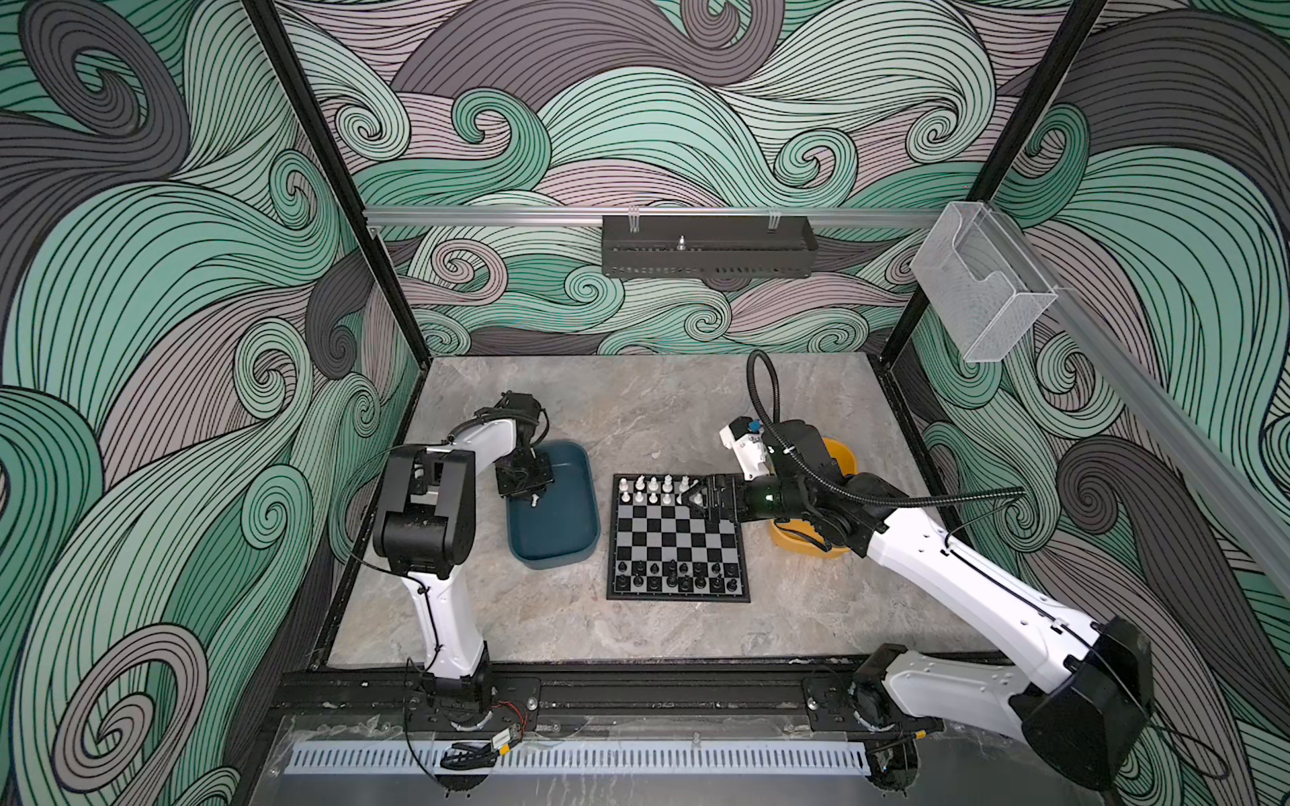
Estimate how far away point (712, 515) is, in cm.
66.3
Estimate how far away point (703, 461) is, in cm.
105.7
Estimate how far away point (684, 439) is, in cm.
109.2
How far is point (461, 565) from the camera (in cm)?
57.1
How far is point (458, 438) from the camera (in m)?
0.619
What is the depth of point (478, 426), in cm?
67.1
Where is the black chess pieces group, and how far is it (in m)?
(679, 575), 0.861 m
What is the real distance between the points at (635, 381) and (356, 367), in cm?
60.6
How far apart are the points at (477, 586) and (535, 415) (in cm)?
32.2
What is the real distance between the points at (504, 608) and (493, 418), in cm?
36.6
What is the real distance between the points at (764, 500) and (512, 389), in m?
0.722
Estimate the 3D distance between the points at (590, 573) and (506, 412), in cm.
34.5
